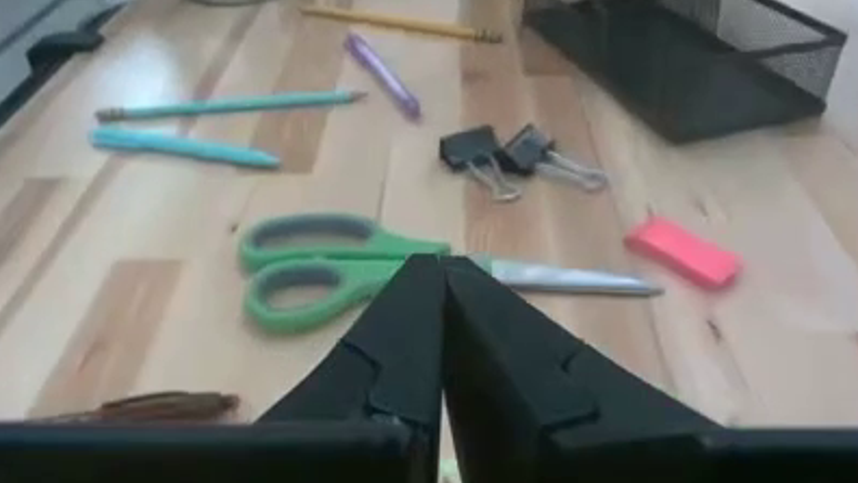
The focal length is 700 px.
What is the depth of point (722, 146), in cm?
40.1
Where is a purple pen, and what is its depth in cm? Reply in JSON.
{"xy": [358, 46], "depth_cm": 53.9}
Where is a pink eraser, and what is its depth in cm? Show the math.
Location: (661, 241)
Edge pixels: (638, 229), (732, 278)
Size in pixels = √((732 - 638)² + (278 - 229)²) = 106 px
Physical size ≈ 4.6 cm
Distance = focal length · physical size / size in pixels = 700 · 4.6 / 106 = 30.4 cm
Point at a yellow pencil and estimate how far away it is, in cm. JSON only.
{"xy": [430, 27], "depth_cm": 56.7}
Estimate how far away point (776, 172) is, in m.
0.38
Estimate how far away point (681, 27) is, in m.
0.47
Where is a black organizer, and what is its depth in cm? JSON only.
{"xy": [709, 57], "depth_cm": 40.3}
